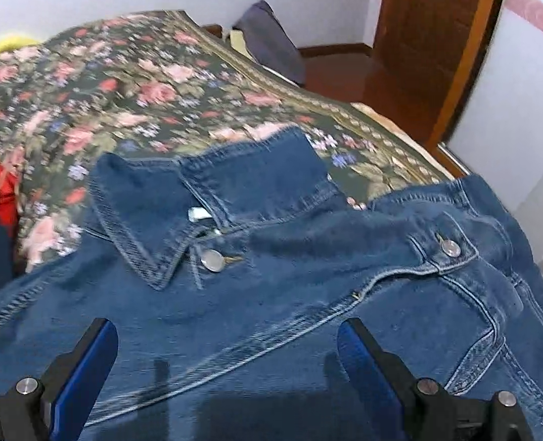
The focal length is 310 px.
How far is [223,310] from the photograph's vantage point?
0.606 feet

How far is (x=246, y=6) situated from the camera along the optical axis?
4.293ft

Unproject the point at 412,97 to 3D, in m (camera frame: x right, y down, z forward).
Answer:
(0.868, -0.741, 1.637)

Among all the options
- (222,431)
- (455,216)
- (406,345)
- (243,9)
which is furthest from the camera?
(243,9)

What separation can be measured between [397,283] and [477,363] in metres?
0.087

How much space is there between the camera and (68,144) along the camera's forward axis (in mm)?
298

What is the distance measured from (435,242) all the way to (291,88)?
356 mm

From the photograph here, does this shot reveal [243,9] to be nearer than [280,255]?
No

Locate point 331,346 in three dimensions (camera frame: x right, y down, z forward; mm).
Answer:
(36, 72, 168)

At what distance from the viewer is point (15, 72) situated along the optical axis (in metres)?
0.397

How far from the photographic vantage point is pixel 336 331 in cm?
17.4

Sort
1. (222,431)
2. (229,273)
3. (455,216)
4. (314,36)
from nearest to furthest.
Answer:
1. (222,431)
2. (229,273)
3. (455,216)
4. (314,36)

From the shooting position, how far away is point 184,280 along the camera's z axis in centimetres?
20.1

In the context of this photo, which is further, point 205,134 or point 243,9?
point 243,9

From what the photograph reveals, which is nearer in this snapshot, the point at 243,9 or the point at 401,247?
the point at 401,247

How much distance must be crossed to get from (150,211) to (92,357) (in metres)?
0.147

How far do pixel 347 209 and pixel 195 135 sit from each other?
173 mm

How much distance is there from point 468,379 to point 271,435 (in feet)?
0.445

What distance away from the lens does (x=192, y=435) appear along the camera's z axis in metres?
0.127

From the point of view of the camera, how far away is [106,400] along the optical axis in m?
0.135

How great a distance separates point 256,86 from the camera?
47.4 centimetres

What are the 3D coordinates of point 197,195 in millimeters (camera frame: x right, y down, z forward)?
(-58, -20, 243)

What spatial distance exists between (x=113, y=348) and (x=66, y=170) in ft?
0.855
